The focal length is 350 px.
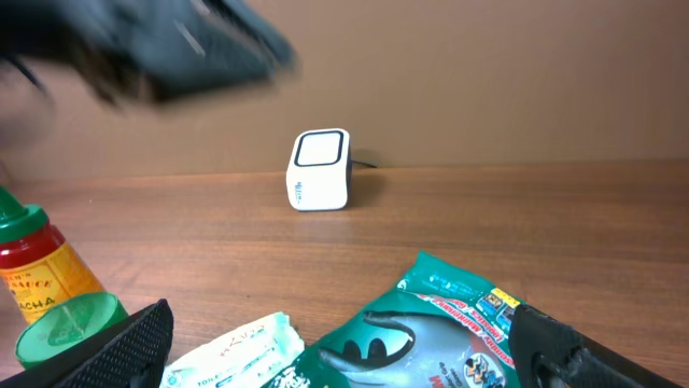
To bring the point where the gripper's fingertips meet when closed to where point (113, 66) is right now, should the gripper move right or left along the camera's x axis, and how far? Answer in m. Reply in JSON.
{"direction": "left", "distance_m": 0.108}

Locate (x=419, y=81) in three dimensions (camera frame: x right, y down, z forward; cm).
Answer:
(12.2, -17.4, 54.5)

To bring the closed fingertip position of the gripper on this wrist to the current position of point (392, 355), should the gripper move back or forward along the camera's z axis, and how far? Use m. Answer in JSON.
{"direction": "forward", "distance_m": 0.162}

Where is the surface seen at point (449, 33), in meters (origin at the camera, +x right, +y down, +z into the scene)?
(0.157, -0.230, 0.504)

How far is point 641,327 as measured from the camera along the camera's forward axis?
0.28m

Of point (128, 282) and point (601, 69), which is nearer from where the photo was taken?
point (128, 282)

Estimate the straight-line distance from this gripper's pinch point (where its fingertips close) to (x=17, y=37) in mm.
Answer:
182

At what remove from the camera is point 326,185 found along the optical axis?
498 millimetres

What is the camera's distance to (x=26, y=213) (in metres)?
0.27

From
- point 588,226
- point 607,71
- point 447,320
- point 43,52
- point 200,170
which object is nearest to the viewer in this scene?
point 43,52

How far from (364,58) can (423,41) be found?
0.09 metres

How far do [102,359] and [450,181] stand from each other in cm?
52.9

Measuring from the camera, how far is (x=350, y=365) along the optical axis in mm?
249

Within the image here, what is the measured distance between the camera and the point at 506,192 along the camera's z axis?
49.8 cm

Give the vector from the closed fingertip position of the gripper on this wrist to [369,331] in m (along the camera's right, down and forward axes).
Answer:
(0.023, 0.074, 0.180)

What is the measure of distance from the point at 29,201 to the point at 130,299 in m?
0.53

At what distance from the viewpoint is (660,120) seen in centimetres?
49.8

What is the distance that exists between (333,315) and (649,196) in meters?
0.43

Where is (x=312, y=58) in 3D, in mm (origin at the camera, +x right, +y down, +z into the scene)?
(-46, -217, 565)

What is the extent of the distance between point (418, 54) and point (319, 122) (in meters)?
0.20

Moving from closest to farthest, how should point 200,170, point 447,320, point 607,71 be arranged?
point 447,320 → point 607,71 → point 200,170

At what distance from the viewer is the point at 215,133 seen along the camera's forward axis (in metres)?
0.67

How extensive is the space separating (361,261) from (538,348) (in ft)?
1.07

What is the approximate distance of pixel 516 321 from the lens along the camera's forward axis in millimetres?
92

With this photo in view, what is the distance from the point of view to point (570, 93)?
1.662 ft

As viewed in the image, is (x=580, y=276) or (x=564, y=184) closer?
(x=580, y=276)

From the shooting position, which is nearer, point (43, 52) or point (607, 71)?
point (43, 52)
